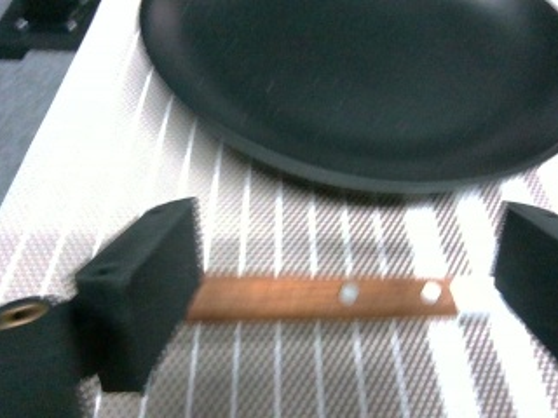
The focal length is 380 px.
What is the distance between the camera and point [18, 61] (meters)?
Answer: 1.122 m
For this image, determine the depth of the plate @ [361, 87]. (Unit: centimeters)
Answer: 18.0 cm
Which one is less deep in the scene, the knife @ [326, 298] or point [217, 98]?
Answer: the knife @ [326, 298]
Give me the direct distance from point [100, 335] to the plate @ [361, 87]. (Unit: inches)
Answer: 6.1 in
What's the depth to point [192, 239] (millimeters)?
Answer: 89 mm
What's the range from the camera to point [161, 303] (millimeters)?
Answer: 74 mm
